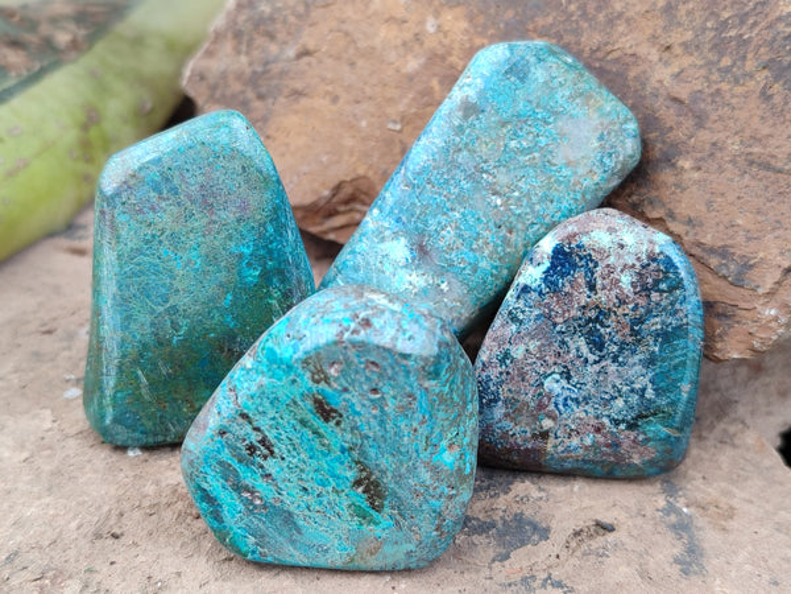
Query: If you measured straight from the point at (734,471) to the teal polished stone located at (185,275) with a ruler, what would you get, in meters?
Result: about 0.098 m
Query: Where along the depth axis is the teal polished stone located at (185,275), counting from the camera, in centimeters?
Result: about 19.0 cm
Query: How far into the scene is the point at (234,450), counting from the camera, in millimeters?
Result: about 171 mm
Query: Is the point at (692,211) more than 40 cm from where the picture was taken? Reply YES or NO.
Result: NO
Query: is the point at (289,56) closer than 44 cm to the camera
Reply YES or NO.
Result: YES
